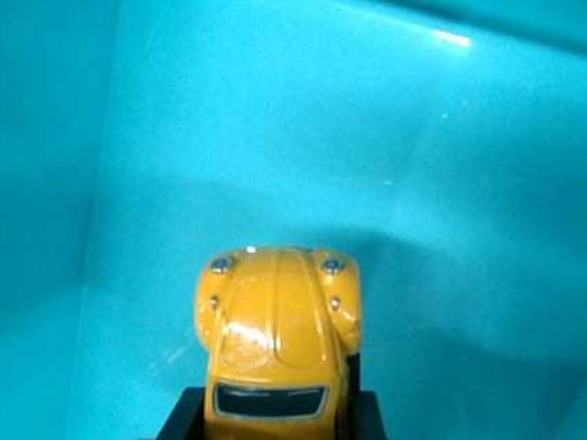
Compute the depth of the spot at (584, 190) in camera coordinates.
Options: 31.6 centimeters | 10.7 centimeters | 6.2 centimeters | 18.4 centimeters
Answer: 18.4 centimeters
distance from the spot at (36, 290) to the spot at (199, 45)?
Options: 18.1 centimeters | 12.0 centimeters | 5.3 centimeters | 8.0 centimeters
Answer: 12.0 centimeters
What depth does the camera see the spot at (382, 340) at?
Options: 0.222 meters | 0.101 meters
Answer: 0.222 meters
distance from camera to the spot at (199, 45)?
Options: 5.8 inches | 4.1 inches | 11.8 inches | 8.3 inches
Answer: 8.3 inches
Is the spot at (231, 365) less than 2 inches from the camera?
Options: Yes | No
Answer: No
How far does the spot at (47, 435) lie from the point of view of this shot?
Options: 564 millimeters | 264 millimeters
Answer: 264 millimeters
